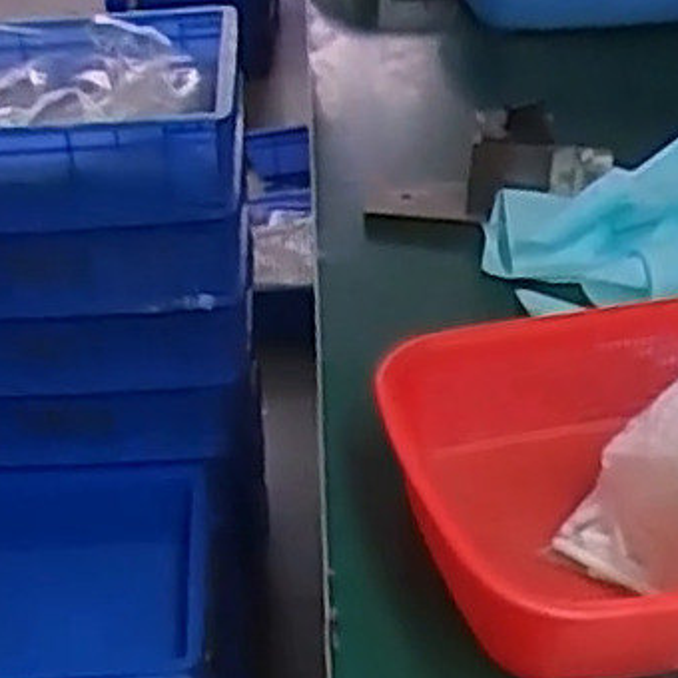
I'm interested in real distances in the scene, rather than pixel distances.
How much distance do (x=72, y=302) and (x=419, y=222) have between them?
0.464 metres

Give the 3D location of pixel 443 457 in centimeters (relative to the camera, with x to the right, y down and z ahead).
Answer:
(5.8, 6.6, 64.4)

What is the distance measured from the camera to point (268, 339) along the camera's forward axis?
200.5 cm

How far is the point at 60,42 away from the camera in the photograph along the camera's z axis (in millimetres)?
1277

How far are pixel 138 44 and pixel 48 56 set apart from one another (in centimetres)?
12.1

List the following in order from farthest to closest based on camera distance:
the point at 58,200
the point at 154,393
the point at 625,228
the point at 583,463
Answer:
the point at 154,393, the point at 58,200, the point at 625,228, the point at 583,463

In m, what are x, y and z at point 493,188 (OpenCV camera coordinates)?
(0.110, -0.107, 0.857)

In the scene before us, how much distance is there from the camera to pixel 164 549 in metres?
1.361

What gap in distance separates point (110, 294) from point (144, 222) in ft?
0.279

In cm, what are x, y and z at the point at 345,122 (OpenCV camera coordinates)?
(0.5, -19.0, 104.1)

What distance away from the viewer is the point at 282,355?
6.580 feet

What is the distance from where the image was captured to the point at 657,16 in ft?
3.800

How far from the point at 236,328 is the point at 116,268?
144 mm

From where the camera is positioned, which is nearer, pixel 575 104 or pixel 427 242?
pixel 427 242

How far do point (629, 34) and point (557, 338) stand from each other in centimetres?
64.1

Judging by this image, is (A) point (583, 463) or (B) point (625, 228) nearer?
(A) point (583, 463)

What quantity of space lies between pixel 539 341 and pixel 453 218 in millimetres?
242

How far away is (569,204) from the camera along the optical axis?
815 millimetres

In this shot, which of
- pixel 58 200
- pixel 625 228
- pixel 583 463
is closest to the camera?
pixel 583 463

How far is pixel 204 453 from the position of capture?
1301mm

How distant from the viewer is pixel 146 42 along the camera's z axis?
49.52 inches

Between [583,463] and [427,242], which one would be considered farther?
[427,242]

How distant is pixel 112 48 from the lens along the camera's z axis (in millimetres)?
1220
